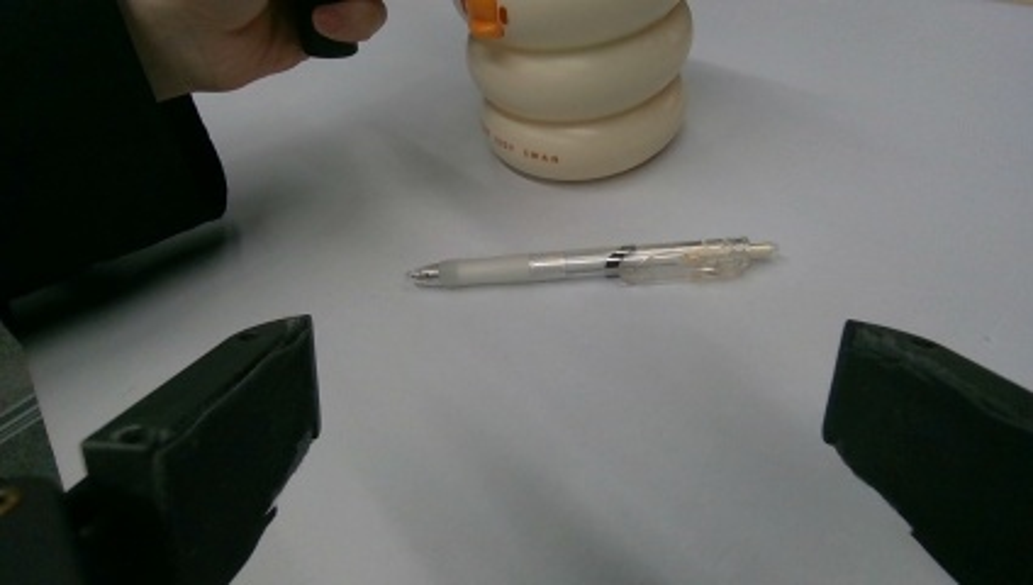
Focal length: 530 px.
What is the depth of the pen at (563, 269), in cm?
21.2
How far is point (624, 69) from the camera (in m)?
0.209
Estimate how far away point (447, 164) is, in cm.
28.3
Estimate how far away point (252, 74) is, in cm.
22.2
